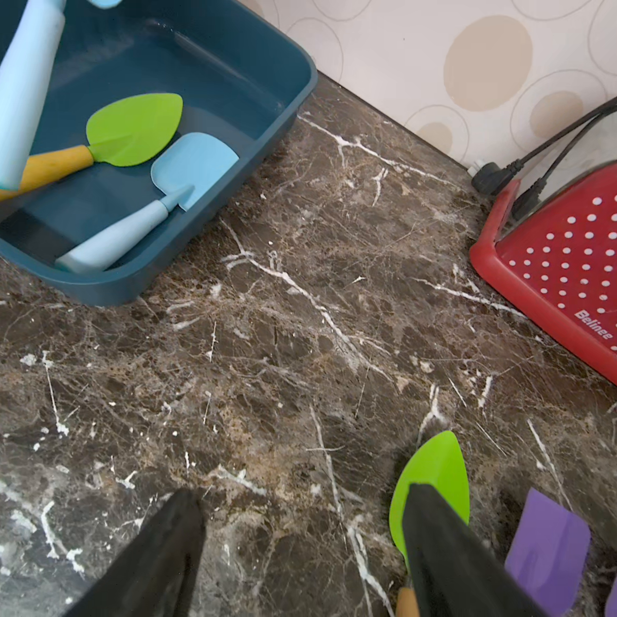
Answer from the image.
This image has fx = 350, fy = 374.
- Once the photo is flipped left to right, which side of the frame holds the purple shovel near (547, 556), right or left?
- left
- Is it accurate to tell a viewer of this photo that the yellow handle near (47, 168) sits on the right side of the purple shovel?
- no
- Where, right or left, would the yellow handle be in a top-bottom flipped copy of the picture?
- left
